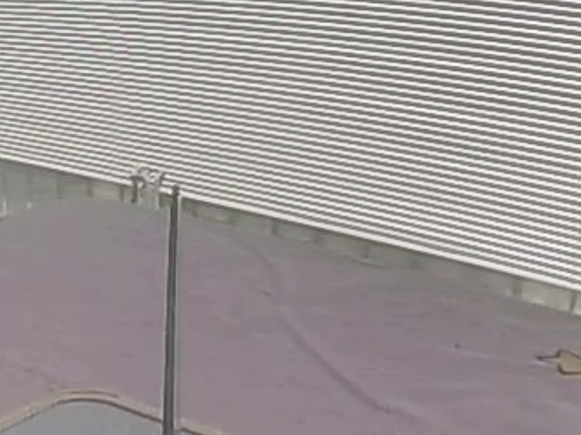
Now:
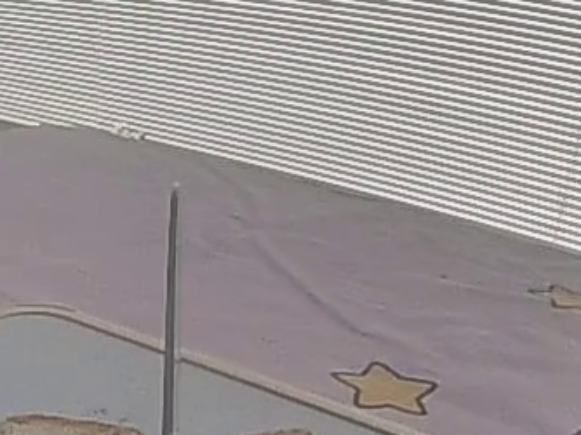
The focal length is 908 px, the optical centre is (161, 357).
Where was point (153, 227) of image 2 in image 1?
[186, 304]
